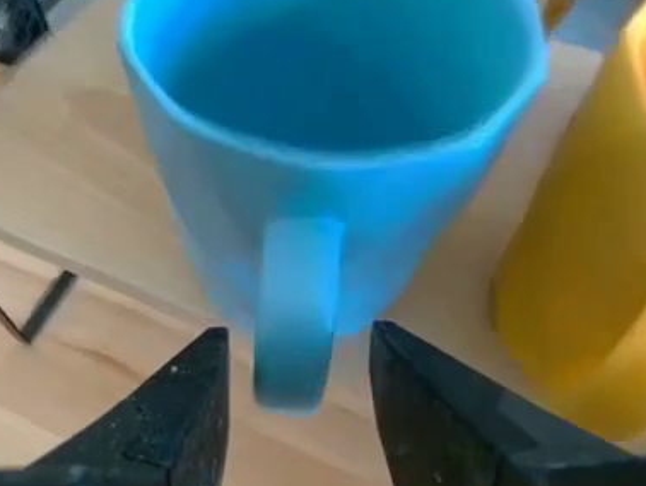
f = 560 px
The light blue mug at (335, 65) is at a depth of sixteen centimetres.
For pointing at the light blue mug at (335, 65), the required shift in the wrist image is up.
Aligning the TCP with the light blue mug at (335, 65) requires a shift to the right.
